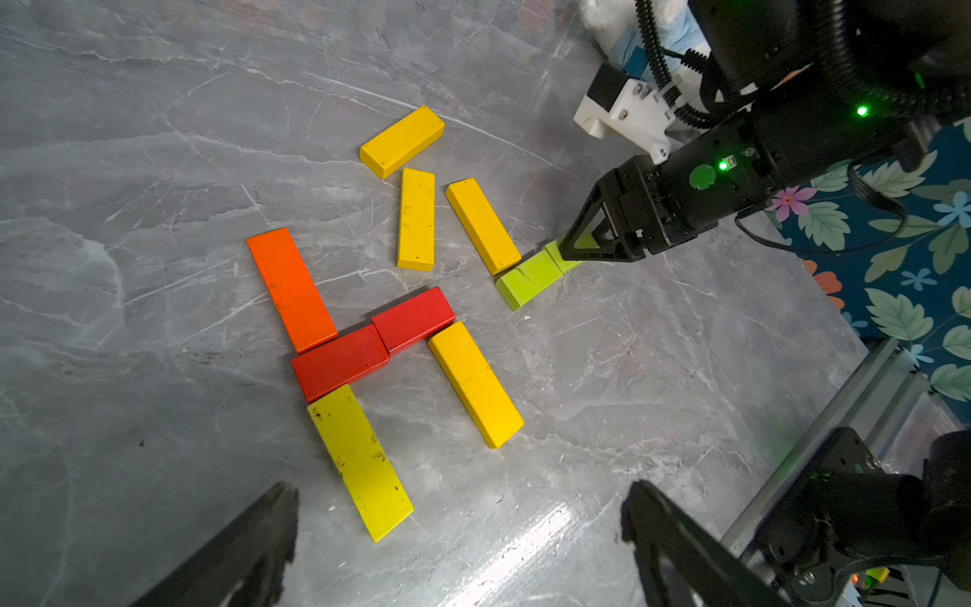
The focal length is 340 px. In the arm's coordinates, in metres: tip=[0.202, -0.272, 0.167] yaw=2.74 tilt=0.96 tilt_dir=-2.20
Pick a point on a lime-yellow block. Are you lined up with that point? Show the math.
Lime-yellow block: at (379, 496)
Spot straight below the gripper: (401, 489)
Gap right in the image ≈ -0.014 m
Gap up in the image ≈ -0.004 m
Image right, in the arm's axes = (cos(yaw), sin(yaw)) = (cos(2.74), sin(2.74)) = (-0.920, 0.391)
Image up, in the arm's axes = (-sin(yaw), cos(yaw)) = (-0.391, -0.920)
Move = gap right * image right + gap up * image up = -0.014 * (-0.920, 0.391) + (-0.004) * (-0.391, -0.920) = (0.014, -0.002) m
Target = tip + move = (0.202, -0.272) + (0.014, -0.002) = (0.216, -0.274) m
Distance to move = sqrt(0.014^2 + (-0.002)^2) = 0.014 m
Lined up (within 0.02 m)? 0.014 < 0.02, so yes
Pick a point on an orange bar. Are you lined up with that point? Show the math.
Orange bar: at (308, 323)
Spot straight below the gripper: (401, 489)
Gap right in the image ≈ -0.073 m
Gap up in the image ≈ 0.098 m
Image right, in the arm's axes = (cos(yaw), sin(yaw)) = (cos(2.74), sin(2.74)) = (-0.920, 0.391)
Image up, in the arm's axes = (-sin(yaw), cos(yaw)) = (-0.391, -0.920)
Move = gap right * image right + gap up * image up = -0.073 * (-0.920, 0.391) + 0.098 * (-0.391, -0.920) = (0.029, -0.119) m
Target = tip + move = (0.202, -0.272) + (0.029, -0.119) = (0.231, -0.391) m
Distance to move = sqrt(0.029^2 + (-0.119)^2) = 0.122 m
Lined up (within 0.02 m)? 0.122 >= 0.02, so no
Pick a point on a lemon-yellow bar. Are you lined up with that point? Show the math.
Lemon-yellow bar: at (412, 133)
Spot straight below the gripper: (401, 489)
Gap right in the image ≈ -0.015 m, ignoring height (the point only appears right of the landing spot because of the viewpoint)
Gap up in the image ≈ 0.288 m
Image right, in the arm's axes = (cos(yaw), sin(yaw)) = (cos(2.74), sin(2.74)) = (-0.920, 0.391)
Image up, in the arm's axes = (-sin(yaw), cos(yaw)) = (-0.391, -0.920)
Move = gap right * image right + gap up * image up = -0.015 * (-0.920, 0.391) + 0.288 * (-0.391, -0.920) = (-0.099, -0.271) m
Target = tip + move = (0.202, -0.272) + (-0.099, -0.271) = (0.103, -0.543) m
Distance to move = sqrt((-0.099)^2 + (-0.271)^2) = 0.289 m
Lined up (within 0.02 m)? 0.289 >= 0.02, so no
